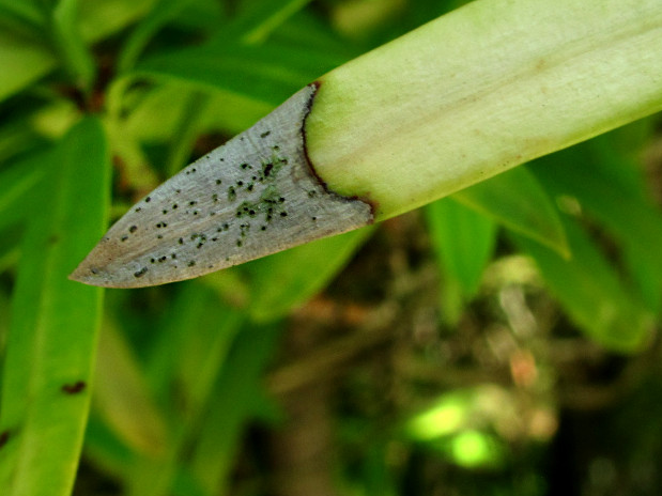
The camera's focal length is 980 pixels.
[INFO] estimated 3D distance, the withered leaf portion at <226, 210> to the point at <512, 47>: 3.8 cm.
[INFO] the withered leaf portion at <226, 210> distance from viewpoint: 11.4 cm.
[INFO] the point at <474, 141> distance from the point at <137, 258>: 4.2 cm.
